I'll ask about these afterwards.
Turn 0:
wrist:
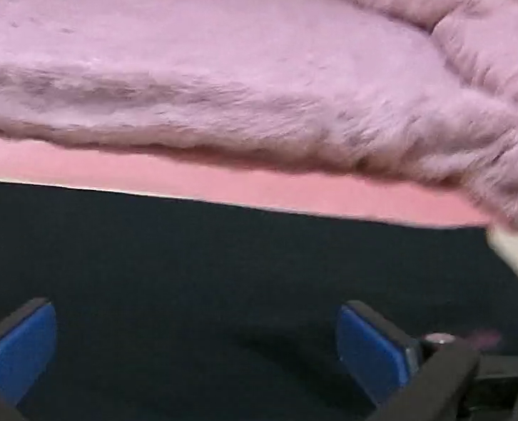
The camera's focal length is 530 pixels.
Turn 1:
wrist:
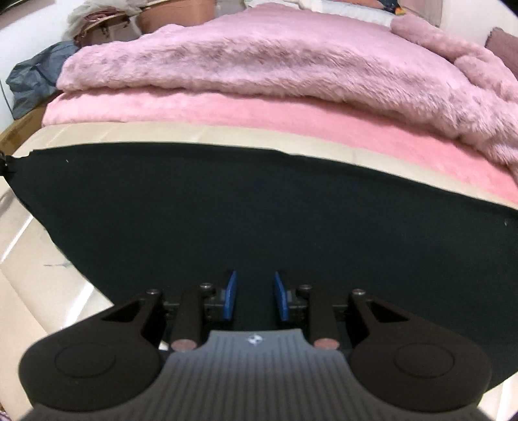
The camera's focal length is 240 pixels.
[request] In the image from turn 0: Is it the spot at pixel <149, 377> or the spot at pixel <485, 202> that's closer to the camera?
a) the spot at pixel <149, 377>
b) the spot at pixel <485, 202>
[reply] a) the spot at pixel <149, 377>
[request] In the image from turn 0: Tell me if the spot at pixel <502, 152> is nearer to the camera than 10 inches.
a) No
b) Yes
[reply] a) No
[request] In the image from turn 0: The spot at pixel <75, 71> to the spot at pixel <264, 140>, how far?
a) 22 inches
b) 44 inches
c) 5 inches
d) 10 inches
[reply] d) 10 inches
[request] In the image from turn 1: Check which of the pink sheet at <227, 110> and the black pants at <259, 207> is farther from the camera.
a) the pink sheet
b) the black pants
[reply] a) the pink sheet
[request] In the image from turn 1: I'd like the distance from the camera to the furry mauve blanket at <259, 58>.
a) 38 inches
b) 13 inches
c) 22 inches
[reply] b) 13 inches
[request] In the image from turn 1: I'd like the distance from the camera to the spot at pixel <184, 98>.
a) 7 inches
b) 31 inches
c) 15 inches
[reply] c) 15 inches
